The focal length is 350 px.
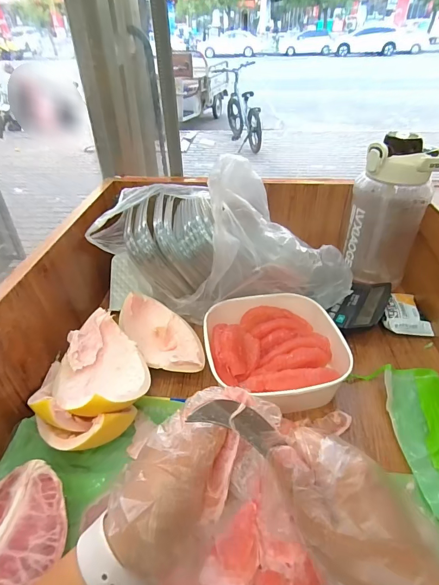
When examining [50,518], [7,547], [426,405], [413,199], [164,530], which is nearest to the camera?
[164,530]

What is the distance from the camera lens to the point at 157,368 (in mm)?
427

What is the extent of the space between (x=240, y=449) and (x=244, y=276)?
249 mm

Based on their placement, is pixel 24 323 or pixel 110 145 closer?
pixel 24 323

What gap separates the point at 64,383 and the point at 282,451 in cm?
25.6

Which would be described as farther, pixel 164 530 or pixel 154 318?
pixel 154 318

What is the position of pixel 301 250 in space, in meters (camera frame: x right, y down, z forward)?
(0.099, -0.051, 0.419)

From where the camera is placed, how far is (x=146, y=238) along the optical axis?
468 millimetres

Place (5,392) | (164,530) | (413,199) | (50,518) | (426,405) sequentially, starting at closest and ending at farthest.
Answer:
(164,530) < (50,518) < (5,392) < (426,405) < (413,199)

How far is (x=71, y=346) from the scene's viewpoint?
39.2cm

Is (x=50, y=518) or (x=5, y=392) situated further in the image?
(x=5, y=392)

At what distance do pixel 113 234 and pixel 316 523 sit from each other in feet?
1.49

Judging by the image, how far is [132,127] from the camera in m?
0.66

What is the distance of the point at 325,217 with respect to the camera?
617mm

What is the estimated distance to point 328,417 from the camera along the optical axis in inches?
15.54

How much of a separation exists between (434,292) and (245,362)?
0.30 meters

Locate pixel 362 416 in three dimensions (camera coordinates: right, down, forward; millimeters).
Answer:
(165, 143, 399)

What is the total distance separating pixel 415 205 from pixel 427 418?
0.909 feet

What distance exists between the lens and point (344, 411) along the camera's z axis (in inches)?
15.92

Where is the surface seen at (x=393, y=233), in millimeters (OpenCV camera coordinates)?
(254, -87, 505)

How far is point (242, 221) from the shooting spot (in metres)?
0.39

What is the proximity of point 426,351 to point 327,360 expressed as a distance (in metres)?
0.15

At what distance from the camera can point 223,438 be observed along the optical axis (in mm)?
230
